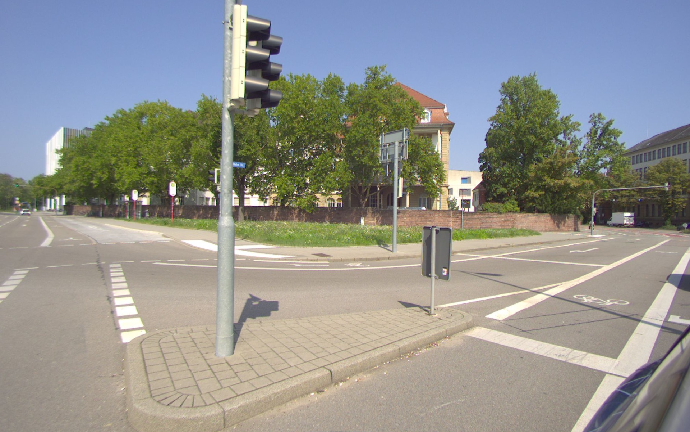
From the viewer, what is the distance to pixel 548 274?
32.7 feet

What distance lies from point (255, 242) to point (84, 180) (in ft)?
189

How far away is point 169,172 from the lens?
52881 millimetres

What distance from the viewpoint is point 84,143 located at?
5785 cm

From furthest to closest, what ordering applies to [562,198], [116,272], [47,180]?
[47,180], [562,198], [116,272]

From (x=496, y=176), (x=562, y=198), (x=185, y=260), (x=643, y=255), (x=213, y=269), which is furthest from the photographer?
(x=496, y=176)

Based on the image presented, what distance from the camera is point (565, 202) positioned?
44.9 m

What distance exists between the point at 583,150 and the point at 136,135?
63703 mm

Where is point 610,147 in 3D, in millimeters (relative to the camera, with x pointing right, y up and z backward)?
(33155, 7598, -43754)

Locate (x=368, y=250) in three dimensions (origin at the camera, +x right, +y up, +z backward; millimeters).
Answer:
(1176, -1575, -15104)

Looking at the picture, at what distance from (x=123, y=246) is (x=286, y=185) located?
31012 millimetres

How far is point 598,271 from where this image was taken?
10642 millimetres

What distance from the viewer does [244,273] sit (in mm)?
9007

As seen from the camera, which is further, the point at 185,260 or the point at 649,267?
the point at 649,267

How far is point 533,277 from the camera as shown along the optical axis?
946 centimetres

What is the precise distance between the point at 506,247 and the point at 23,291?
20378 mm

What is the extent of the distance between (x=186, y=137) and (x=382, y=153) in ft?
131

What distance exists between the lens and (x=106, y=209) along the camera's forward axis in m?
67.6

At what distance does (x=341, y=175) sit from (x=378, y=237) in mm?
22819

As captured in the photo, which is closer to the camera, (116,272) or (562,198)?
(116,272)

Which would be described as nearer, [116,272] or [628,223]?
[116,272]

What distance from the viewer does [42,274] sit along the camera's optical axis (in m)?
7.99

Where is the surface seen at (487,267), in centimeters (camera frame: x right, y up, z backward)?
(473, -171, -1144)
